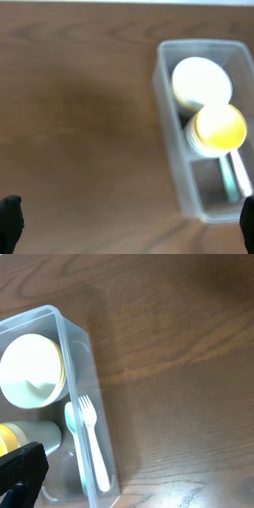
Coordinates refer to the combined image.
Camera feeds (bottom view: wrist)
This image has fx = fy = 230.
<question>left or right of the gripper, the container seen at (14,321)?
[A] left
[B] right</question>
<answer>A</answer>
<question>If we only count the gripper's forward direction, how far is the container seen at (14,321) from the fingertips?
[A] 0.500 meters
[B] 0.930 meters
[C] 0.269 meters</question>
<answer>C</answer>
